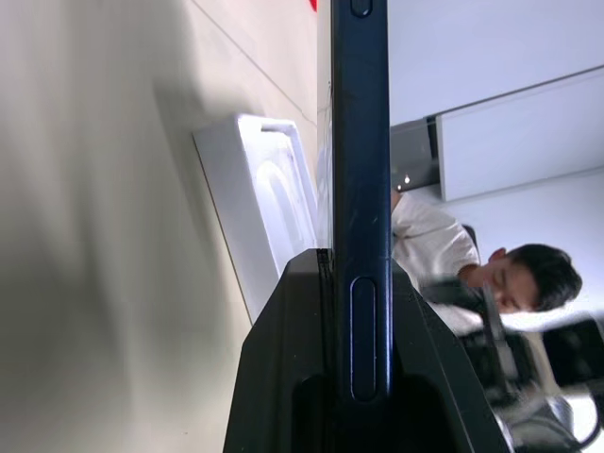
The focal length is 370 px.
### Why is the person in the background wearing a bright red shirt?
The shirt is white, not red.

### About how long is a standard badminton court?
A standard badminton court is 13.4 metres long, or about 44 feet.

### What is the depth value of the spot at pixel (220, 105)?
21.0 cm

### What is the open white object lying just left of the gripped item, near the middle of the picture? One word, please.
Box

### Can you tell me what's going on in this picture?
A dark gripper holds a slim, shiny dark blue object upright above a pale surface with an open white box on it, while a dark-haired person in a light shirt appears in the background.

### Tell me how far into the scene the point at (360, 142) sits, measured from the camera.
6.2 cm

